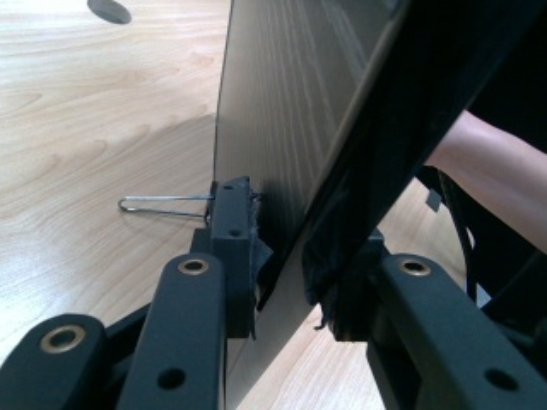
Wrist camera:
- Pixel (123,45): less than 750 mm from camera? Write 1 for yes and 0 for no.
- 1
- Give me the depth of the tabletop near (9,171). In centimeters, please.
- It's roughly 23.9 cm from the lens.
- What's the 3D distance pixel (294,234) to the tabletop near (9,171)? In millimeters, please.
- My estimate is 247 mm.
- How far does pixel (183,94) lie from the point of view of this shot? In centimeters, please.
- Looks like 38.9 cm.
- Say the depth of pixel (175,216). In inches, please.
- About 11.6 in from the camera.
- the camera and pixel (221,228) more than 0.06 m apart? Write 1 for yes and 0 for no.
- 1
